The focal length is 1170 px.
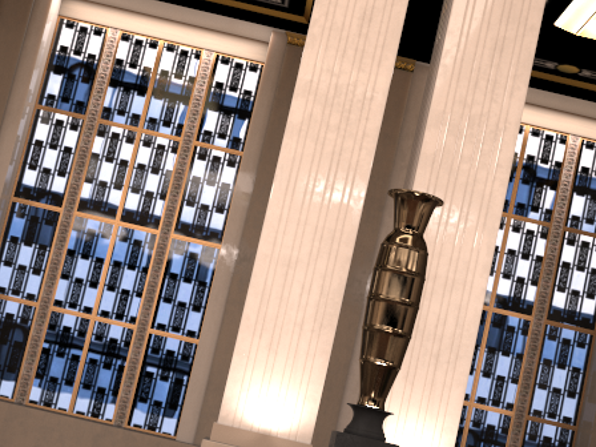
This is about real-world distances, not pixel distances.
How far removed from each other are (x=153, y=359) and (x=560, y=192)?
20.1ft

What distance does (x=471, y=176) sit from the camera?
8.89 m

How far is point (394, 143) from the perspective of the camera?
622 inches

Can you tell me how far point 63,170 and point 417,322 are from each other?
8.65 meters

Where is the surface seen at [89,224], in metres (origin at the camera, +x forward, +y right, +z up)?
(16.06, -2.86, -0.01)

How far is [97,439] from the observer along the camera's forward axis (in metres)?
14.6

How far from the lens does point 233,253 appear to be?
1552 centimetres

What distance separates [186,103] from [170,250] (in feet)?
6.86

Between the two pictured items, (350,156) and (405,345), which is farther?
(350,156)

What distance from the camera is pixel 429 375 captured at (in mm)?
8623

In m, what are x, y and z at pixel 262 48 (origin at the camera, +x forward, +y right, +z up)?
(16.56, -0.50, 2.45)

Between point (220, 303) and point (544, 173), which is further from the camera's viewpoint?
point (544, 173)

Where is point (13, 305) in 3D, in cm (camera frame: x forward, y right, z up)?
(1581, -386, -111)

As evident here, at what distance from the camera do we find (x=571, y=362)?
1613 centimetres

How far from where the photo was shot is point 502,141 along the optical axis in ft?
29.4

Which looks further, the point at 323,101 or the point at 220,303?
the point at 220,303

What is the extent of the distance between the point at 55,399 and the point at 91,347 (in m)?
0.84

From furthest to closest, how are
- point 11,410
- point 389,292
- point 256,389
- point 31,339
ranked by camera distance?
point 31,339 > point 11,410 > point 256,389 > point 389,292

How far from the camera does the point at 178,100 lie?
16405 millimetres

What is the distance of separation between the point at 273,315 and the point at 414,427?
4.33 ft

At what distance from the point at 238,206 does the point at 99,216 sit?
6.56 ft

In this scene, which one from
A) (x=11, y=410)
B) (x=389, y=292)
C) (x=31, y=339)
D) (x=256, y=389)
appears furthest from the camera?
(x=31, y=339)

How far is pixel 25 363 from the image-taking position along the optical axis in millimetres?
15669
